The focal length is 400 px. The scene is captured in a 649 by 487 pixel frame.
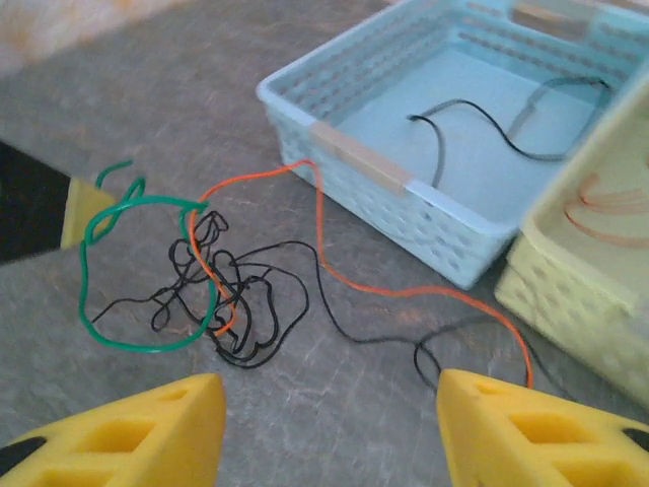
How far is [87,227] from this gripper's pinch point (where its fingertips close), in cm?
16.6

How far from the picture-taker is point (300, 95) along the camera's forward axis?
0.327 m

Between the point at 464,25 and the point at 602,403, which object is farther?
the point at 464,25

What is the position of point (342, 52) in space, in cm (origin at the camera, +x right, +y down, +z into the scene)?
(1.2, -16.1, 33.8)

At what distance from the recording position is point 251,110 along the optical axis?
41.5cm

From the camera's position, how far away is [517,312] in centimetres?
26.2

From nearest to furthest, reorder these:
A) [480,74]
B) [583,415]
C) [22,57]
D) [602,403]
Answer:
[583,415]
[602,403]
[480,74]
[22,57]

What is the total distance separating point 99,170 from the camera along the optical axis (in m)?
0.370

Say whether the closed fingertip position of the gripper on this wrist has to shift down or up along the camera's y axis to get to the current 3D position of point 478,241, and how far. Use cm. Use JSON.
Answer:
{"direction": "up", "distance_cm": 3.4}

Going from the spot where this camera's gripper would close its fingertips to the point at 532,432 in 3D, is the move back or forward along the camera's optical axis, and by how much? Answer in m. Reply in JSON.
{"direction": "back", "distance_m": 0.021}

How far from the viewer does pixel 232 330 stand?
27.2 centimetres

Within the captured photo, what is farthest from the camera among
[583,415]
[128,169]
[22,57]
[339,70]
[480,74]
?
[22,57]

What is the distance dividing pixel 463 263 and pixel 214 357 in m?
0.175

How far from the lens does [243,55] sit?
1.576 feet

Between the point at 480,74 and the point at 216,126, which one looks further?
the point at 480,74

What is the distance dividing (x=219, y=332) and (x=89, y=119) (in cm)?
30.2

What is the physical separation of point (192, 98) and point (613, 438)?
1.497 feet

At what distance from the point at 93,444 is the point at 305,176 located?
285 millimetres

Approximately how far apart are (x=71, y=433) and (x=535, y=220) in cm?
22.3

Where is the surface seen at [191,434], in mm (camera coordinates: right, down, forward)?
(-26, 36, 73)

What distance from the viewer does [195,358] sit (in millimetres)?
261

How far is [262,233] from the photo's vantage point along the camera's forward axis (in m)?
0.320

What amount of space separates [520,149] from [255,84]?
0.935ft

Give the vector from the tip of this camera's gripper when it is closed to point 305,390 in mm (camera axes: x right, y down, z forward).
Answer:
(-15, 58, 154)

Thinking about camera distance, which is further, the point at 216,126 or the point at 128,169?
the point at 216,126

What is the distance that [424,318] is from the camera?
0.893ft

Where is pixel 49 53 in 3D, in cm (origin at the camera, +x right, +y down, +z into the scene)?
(-36.9, -24.7, 51.9)
